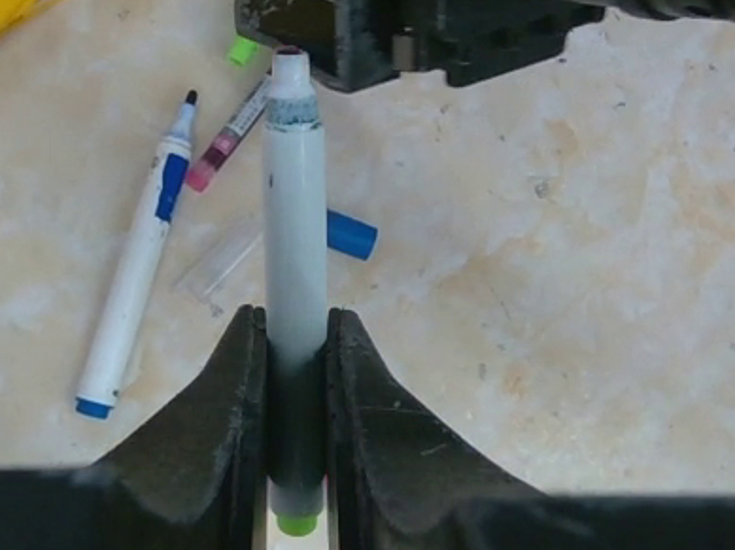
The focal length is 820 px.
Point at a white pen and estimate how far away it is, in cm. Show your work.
Pixel: (155, 206)
Edge pixels: (89, 417), (195, 91)
Size in the image = sqrt((195 - 89)^2 + (417 - 91)^2) = 343 px
Actual size: about 13.9 cm
Depth = focal length * actual size / size in the image = 820 * 13.9 / 343 = 33.2 cm
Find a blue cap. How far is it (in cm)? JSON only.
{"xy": [350, 235], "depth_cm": 33.7}
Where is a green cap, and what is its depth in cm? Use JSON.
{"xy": [295, 526], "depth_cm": 12.8}
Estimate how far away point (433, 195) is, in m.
0.359
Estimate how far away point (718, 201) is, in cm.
37.7
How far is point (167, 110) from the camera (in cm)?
35.1
